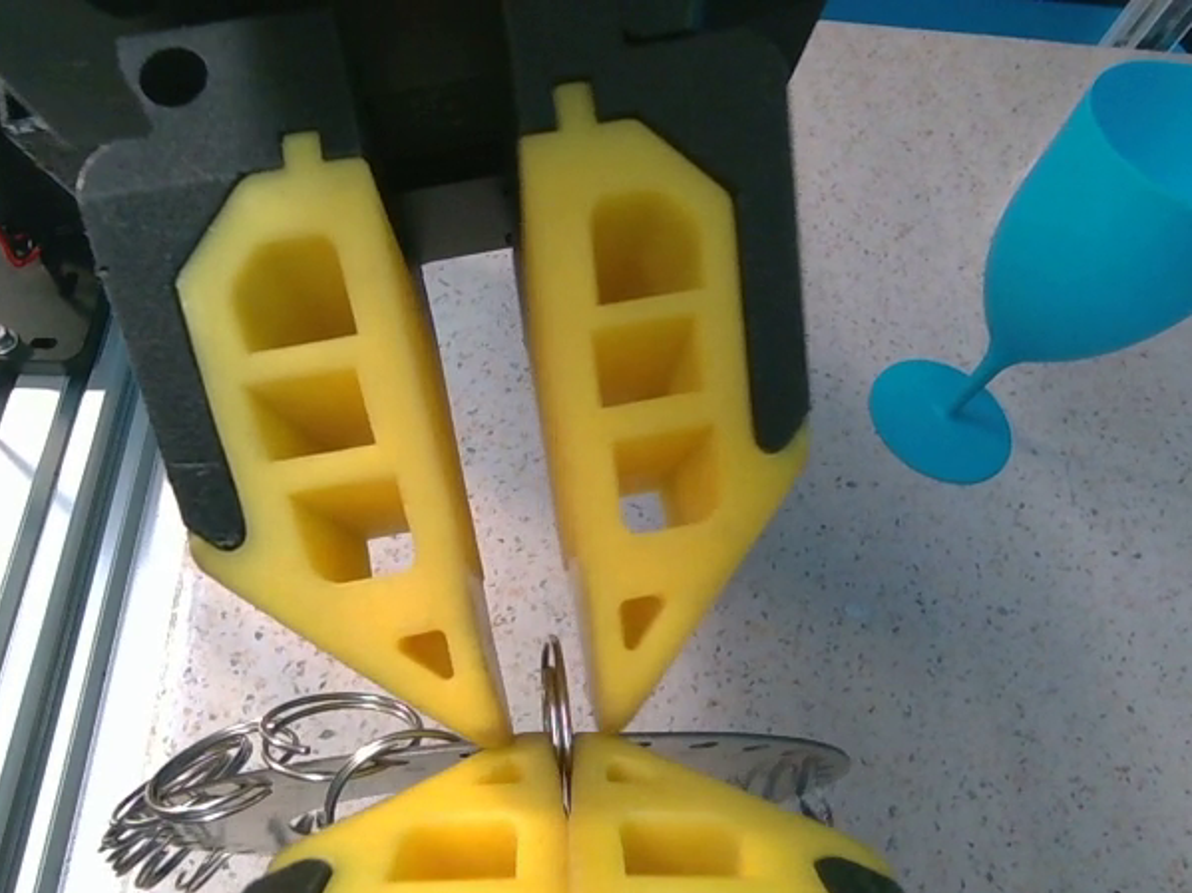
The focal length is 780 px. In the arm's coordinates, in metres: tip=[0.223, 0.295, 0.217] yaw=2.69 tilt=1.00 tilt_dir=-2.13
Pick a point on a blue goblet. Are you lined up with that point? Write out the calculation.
Blue goblet: at (1087, 273)
Where the gripper would land if lowered vertically: (479, 885)
Error right in the image ≈ 0.194 m
Error up in the image ≈ 0.179 m
Image right, in the arm's axes = (cos(yaw), sin(yaw)) = (cos(2.69), sin(2.69)) = (-0.900, 0.436)
Image up, in the arm's axes = (-sin(yaw), cos(yaw)) = (-0.436, -0.900)
Move = error right × image right + error up × image up = 0.194 × (-0.900, 0.436) + 0.179 × (-0.436, -0.900) = (-0.253, -0.077) m
Target = tip + move = (0.223, 0.295) + (-0.253, -0.077) = (-0.030, 0.218) m
Distance to move = √((-0.253)² + (-0.077)²) = 0.264 m
Lined up (within 0.02 m)? 0.264 ≥ 0.02, so no
